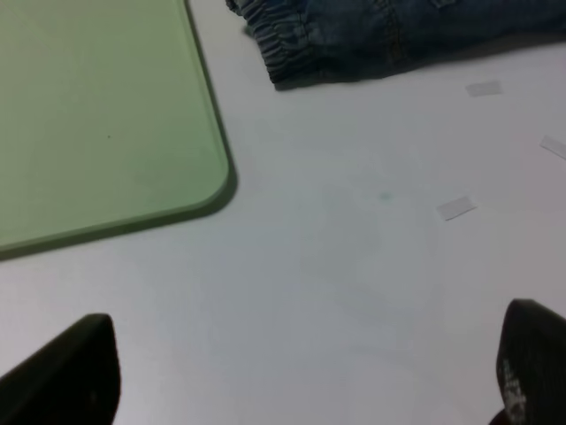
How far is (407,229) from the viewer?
393 mm

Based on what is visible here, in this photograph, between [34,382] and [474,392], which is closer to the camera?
[34,382]

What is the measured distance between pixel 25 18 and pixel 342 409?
1.359 ft

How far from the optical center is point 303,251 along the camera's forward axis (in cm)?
38.2

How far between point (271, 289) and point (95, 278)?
11.9 centimetres

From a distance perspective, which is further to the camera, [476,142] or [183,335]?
[476,142]

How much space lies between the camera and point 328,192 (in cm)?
40.8

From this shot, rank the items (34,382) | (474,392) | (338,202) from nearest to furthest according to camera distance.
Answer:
(34,382) < (474,392) < (338,202)

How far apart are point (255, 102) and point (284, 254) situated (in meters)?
0.143

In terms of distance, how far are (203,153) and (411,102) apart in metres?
0.181

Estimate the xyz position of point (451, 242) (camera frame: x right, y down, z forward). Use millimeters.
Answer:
(121, 23, 389)

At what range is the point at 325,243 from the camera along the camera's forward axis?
38.5 cm

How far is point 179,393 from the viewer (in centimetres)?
32.9

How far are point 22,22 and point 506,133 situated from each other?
420 mm

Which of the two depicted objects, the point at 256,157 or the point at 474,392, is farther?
the point at 256,157

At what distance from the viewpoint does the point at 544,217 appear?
1.315ft

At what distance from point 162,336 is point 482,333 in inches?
8.19

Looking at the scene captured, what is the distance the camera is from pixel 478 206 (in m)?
0.404

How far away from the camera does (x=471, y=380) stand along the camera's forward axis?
1.110ft

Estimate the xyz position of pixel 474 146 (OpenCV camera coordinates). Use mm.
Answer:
(153, -51, 433)

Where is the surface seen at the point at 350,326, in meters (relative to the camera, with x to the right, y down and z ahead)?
(0.045, 0.076, 0.354)

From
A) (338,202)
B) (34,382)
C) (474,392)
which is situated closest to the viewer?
(34,382)

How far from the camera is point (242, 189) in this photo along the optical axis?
1.335 feet
